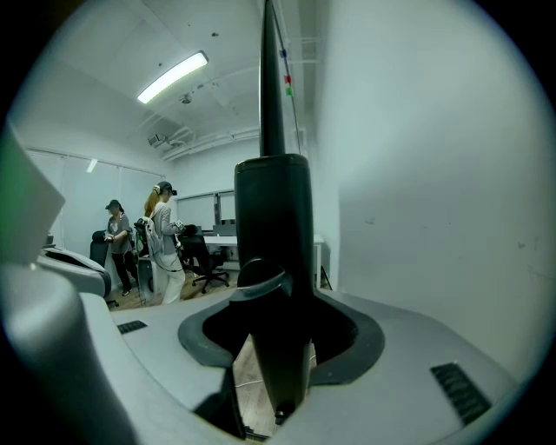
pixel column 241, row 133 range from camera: 240 cm
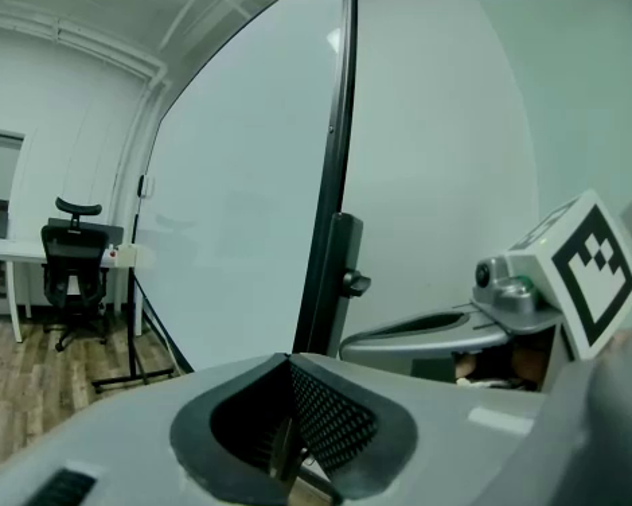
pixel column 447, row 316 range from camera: 15 cm
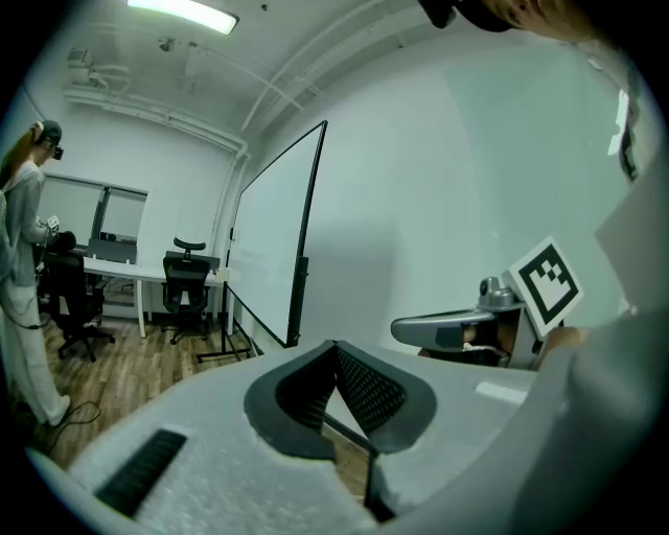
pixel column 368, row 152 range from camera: 96 cm
